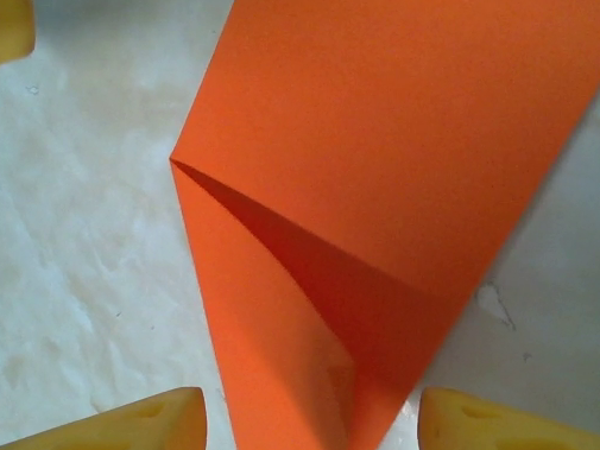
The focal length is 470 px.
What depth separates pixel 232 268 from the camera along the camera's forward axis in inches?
5.46

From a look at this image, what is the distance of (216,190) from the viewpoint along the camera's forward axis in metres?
0.142

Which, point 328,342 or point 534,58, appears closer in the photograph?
point 534,58

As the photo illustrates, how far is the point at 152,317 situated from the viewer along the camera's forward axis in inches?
6.20

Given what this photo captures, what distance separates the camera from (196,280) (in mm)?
148

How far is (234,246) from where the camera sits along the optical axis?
0.454 feet

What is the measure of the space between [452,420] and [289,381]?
63 millimetres

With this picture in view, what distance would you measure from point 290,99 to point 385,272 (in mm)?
54

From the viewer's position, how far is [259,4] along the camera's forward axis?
0.133 m

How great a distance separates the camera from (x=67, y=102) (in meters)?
0.173

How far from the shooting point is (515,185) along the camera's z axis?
4.07 inches

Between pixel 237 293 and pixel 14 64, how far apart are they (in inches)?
5.32

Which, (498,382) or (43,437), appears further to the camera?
(498,382)

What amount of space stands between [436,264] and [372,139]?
0.115ft

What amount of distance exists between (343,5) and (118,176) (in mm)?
94

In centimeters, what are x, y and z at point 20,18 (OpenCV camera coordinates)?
(-6.8, -5.0, 11.5)

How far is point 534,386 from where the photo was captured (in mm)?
103

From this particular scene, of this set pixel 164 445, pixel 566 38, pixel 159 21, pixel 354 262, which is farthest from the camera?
pixel 159 21

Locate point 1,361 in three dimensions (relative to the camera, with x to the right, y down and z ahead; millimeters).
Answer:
(-128, 59, 200)

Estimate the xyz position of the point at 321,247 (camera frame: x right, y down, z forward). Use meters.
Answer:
(0.006, 0.006, 0.125)

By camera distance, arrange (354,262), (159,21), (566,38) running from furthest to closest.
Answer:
(159,21) → (354,262) → (566,38)

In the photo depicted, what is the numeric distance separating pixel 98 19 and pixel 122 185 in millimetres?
59

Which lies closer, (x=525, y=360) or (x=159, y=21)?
(x=525, y=360)
